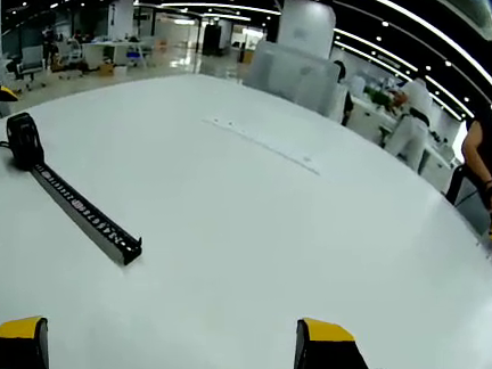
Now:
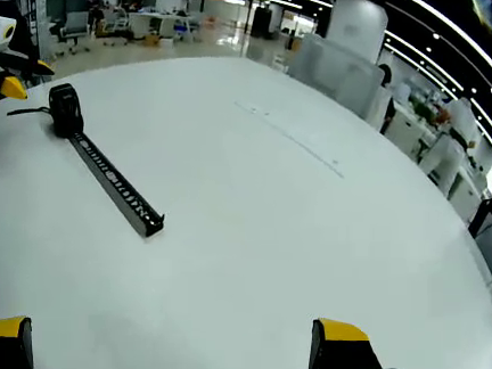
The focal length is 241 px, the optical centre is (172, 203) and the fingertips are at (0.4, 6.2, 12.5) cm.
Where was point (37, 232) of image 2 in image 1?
[5, 271]
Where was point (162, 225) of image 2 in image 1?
[140, 250]
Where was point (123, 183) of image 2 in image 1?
[92, 211]
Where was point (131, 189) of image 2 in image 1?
[101, 216]
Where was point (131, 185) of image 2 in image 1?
[101, 211]
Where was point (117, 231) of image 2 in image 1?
[92, 261]
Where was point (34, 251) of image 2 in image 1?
[4, 290]
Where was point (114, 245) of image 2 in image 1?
[89, 275]
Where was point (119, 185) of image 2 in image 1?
[87, 213]
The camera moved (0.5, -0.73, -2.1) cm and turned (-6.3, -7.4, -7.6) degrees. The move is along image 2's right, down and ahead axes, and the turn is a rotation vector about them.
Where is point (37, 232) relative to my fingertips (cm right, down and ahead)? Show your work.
Same point in image 1: (5, 271)
Lens distortion: too large to triangulate
Depth ≈ 25.3 cm
Right of the camera ≈ -16.1 cm
Down from the camera ≈ 3.5 cm
Offset = (right, down, depth) - fingertips = (-16.1, 3.5, 25.3) - (0.4, 6.2, 12.5) = (-16.5, -2.7, 12.8) cm
Between the fingers? no
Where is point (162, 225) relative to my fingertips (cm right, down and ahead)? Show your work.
Same point in image 1: (140, 250)
Lens distortion: small
Corrected for the turn = (140, 250) rotated by (6.3, 7.4, 7.6) degrees = (167, 220)
Parallax in x = 167 - 162 = 5 px, too small to triangulate
Depth ≈ 27.3 cm
Right of the camera = (x - centre x) * depth / focal length = (162 - 172) * 27.3 / 241 = -1.1 cm
Down from the camera = (y - centre y) * depth / focal length = (225 - 203) * 27.3 / 241 = 2.5 cm
Offset = (right, down, depth) - fingertips = (-1.1, 2.5, 27.3) - (0.4, 6.2, 12.5) = (-1.5, -3.7, 14.8) cm
Between the fingers? no
